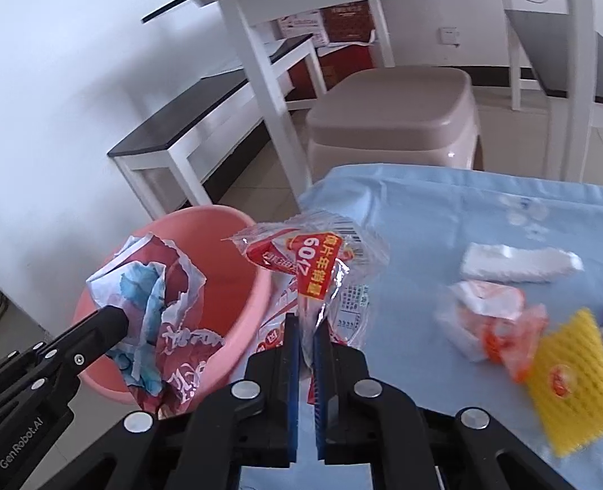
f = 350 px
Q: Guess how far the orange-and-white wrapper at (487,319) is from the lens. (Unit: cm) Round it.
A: 19 cm
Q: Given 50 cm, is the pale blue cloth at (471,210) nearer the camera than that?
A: yes
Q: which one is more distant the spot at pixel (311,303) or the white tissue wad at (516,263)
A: the white tissue wad at (516,263)
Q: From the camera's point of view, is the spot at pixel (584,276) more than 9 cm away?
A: yes
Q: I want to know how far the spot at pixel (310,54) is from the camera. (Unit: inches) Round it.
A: 51 in
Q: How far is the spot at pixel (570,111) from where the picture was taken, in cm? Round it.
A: 43 cm
